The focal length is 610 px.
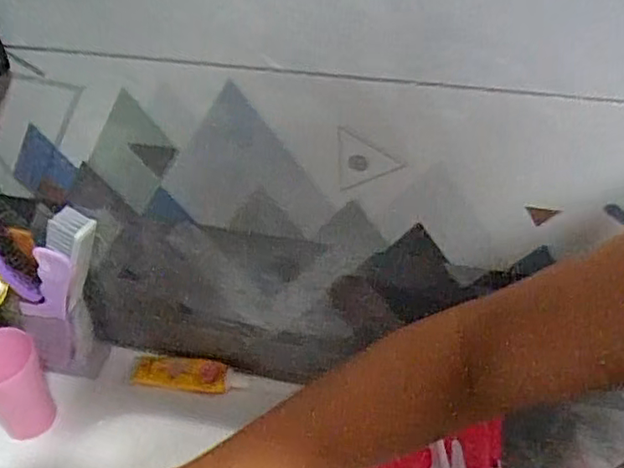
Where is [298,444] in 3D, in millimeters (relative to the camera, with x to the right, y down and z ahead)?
(-8, 125, 356)

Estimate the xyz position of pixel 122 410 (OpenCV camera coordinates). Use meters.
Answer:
(-0.195, 0.182, 0.614)

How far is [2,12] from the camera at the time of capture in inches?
17.14

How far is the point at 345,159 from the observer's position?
0.45 m

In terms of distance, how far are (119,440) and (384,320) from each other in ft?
1.00

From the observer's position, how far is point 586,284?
32.9 cm

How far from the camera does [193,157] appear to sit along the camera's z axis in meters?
0.48

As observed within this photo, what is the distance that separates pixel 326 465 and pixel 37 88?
14.03 inches

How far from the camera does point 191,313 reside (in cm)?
61.5

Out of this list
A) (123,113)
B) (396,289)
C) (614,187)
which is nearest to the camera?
(614,187)

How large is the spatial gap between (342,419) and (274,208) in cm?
19.2

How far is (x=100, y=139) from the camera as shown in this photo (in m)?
0.49

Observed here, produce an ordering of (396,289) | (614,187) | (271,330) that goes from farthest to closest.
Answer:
(271,330) → (396,289) → (614,187)

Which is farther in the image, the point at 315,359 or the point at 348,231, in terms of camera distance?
the point at 315,359

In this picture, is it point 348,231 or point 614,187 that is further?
point 348,231

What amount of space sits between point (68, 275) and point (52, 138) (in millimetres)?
117

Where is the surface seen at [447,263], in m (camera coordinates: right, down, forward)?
(0.108, 0.024, 0.485)

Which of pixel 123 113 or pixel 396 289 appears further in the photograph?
pixel 396 289

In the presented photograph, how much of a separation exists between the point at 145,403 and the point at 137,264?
15.1 cm

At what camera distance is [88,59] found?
444 mm

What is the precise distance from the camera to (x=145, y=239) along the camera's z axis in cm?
56.1

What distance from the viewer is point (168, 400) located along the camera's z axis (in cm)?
62.6

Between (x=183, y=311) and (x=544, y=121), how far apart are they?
1.277ft
